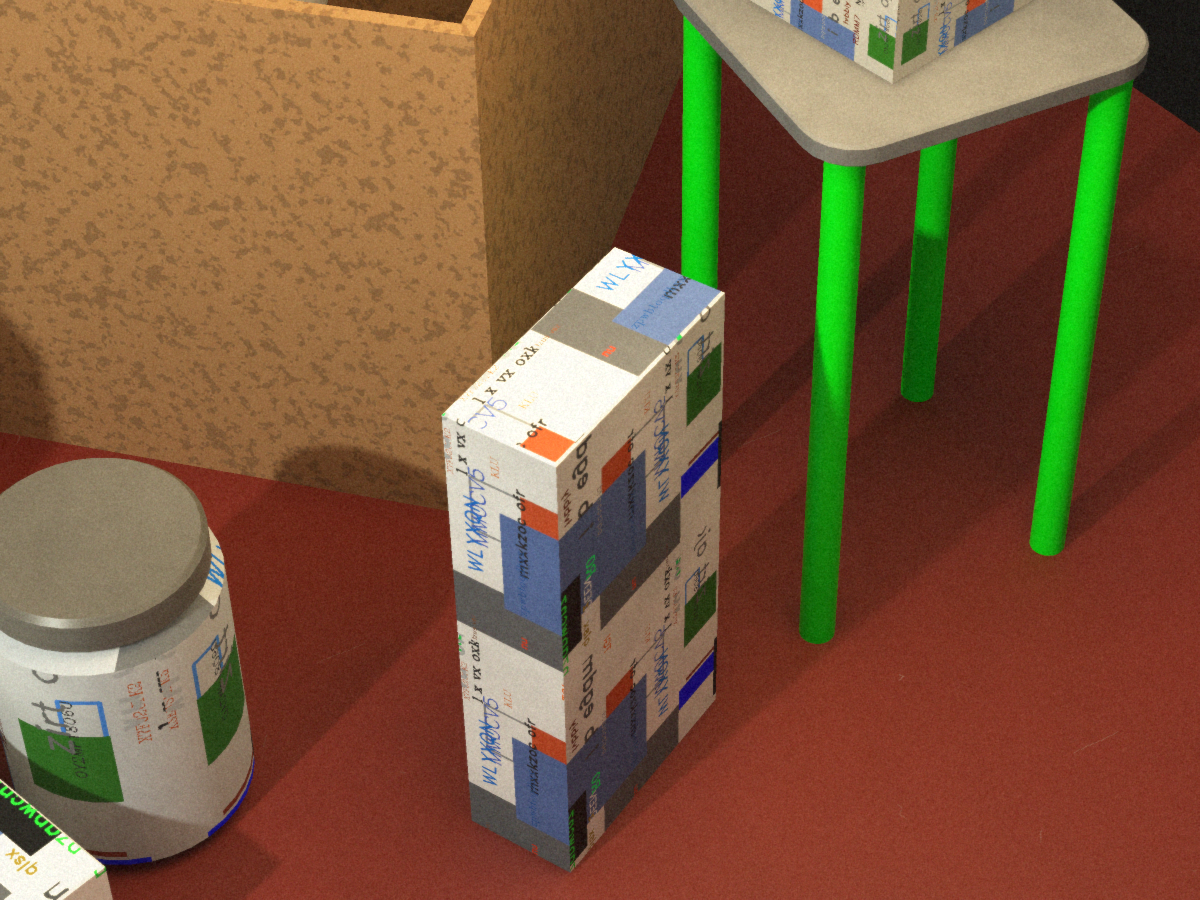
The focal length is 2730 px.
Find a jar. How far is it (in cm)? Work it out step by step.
Pixel: (119, 660)
Edge pixels: (82, 459), (145, 861)
Size in pixels = sqrt((145 - 82)^2 + (861 - 459)^2) = 407 px
Actual size: about 13.6 cm
Depth = focal length * actual size / size in pixels = 2730 * 13.6 / 407 = 91.2 cm
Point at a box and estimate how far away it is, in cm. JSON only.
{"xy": [587, 551], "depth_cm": 81.7}
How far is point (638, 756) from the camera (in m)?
0.918
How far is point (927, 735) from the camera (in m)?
0.948
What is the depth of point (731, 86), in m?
1.224
